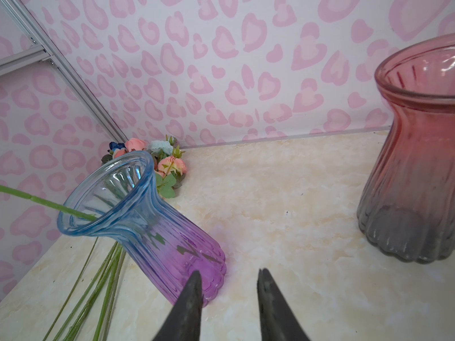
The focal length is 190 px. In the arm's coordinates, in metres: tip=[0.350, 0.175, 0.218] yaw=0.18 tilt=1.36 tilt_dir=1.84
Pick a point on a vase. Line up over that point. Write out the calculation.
Vase: at (439, 82)
Spot straight below the gripper: below the picture
Offset right in the picture ≈ 0.195 m
Offset up in the picture ≈ 0.136 m
Picture right, in the arm's axes = (cos(yaw), sin(yaw)) = (cos(0.18), sin(0.18)) = (0.984, 0.179)
Picture up, in the arm's axes = (-sin(yaw), cos(yaw)) = (-0.179, 0.984)
Move = offset right · picture right + offset up · picture up = 0.195 · (0.984, 0.179) + 0.136 · (-0.179, 0.984) = (0.168, 0.169) m
New position = tip + move = (0.350, 0.175) + (0.168, 0.169) = (0.518, 0.344) m
Length of the move = √(0.168² + 0.169²) = 0.238 m
Lined up before the move (within 0.02 m)? 0.238 ≥ 0.02, so no
